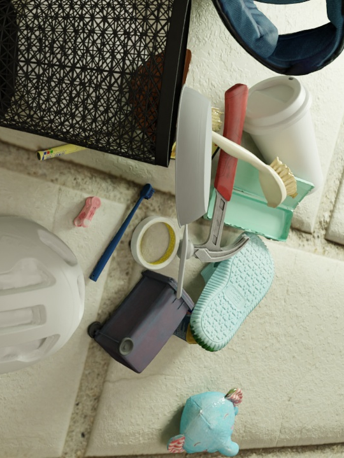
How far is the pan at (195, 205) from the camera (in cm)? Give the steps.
Edge pixels: (192, 88), (181, 295)
Actual size across the view ≈ 30.8 cm
Size in the image = sqrt((192 - 181)^2 + (295 - 88)^2) = 207 px
Focal length ≈ 580 px
Depth = focal length * actual size / size in the image = 580 * 30.8 / 207 = 86.3 cm
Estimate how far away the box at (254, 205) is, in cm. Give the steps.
Edge pixels: (210, 188), (292, 215)
Actual size across the view ≈ 16.3 cm
Size in the image = sqrt((292 - 210)^2 + (215 - 188)^2) = 86 px
Depth = focal length * actual size / size in the image = 580 * 16.3 / 86 = 109.9 cm
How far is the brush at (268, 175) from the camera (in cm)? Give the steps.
Edge pixels: (210, 131), (278, 206)
Actual size across the view ≈ 16.6 cm
Size in the image = sqrt((278 - 210)^2 + (206 - 131)^2) = 101 px
Depth = focal length * actual size / size in the image = 580 * 16.6 / 101 = 95.3 cm
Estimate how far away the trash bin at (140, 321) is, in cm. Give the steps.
Edge pixels: (175, 280), (106, 352)
Actual size across the view ≈ 17.0 cm
Size in the image = sqrt((175 - 106)^2 + (352 - 280)^2) = 100 px
Depth = focal length * actual size / size in the image = 580 * 17.0 / 100 = 98.6 cm
